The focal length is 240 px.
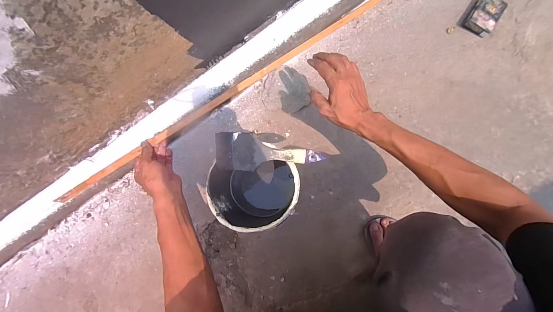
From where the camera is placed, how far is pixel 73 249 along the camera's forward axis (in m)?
0.653

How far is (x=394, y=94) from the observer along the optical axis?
60.1 cm

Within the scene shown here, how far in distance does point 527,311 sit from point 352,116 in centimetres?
29.1

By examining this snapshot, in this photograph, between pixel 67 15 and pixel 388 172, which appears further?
pixel 388 172

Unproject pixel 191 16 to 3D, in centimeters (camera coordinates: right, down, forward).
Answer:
(-16.1, -26.2, 44.8)

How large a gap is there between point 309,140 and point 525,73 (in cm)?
52.2

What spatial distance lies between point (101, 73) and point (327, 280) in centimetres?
65.8

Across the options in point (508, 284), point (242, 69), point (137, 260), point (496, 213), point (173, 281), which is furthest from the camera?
point (137, 260)

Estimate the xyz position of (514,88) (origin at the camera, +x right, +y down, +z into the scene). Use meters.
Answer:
(0.557, -0.159, 0.556)

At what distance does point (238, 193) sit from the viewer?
22.34 inches

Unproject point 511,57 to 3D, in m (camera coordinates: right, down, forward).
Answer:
(0.559, -0.234, 0.564)

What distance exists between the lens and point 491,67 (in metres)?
0.564

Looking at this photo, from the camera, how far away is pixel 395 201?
582 millimetres

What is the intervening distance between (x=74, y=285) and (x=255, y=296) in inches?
19.49

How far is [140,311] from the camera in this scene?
62.8 centimetres

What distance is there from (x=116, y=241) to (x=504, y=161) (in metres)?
1.004

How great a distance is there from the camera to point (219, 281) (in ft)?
2.060

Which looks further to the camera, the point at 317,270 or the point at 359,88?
the point at 317,270

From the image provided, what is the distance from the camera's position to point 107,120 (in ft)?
1.784

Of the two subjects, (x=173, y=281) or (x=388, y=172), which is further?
(x=388, y=172)

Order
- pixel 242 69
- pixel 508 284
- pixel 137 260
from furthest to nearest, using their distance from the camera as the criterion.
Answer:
pixel 137 260 > pixel 242 69 > pixel 508 284

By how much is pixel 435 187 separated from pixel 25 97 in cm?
66.5

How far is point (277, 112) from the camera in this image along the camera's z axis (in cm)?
63.3
